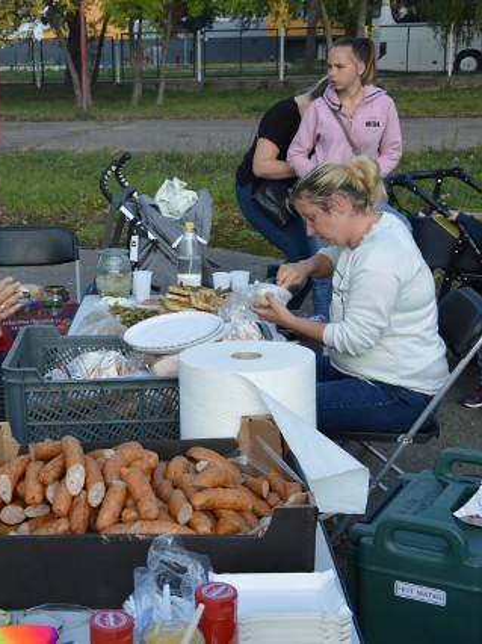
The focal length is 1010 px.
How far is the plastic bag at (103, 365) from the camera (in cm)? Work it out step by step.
Edges: (45, 374), (149, 370)
Real size ≈ 35.3 cm
Apparent size = √((149 − 45)² + (374 − 370)²) = 104 px
Depth = focal length × real size / apparent size = 1010 × 35.3 / 104 = 342.8 cm
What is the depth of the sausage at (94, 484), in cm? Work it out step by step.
Edges: (93, 457), (93, 507)
Real size ≈ 11.7 cm
Apparent size = 507 − 457 = 50 px
Depth = focal length × real size / apparent size = 1010 × 11.7 / 50 = 236.3 cm
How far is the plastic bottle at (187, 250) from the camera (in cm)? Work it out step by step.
Edges: (188, 221), (190, 286)
Real size ≈ 32.2 cm
Apparent size = √((190 − 188)² + (286 − 221)²) = 65 px
Depth = focal length × real size / apparent size = 1010 × 32.2 / 65 = 500.3 cm
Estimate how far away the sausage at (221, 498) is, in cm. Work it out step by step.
Edges: (189, 499), (253, 499)
Real size ≈ 14.3 cm
Apparent size = 253 − 189 = 64 px
Depth = focal length × real size / apparent size = 1010 × 14.3 / 64 = 225.7 cm
